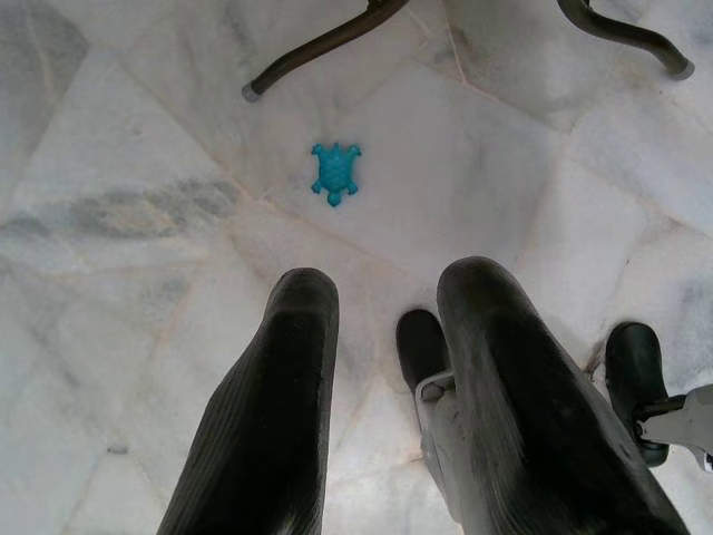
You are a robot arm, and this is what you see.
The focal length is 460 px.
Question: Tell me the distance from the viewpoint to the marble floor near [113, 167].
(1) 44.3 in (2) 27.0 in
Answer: 2

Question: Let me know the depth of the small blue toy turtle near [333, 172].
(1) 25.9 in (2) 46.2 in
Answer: 1

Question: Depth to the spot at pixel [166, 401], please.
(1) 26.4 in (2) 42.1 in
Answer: 1

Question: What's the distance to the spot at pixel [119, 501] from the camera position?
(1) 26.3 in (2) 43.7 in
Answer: 1

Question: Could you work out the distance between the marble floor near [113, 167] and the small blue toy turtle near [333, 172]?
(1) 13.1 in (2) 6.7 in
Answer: 1

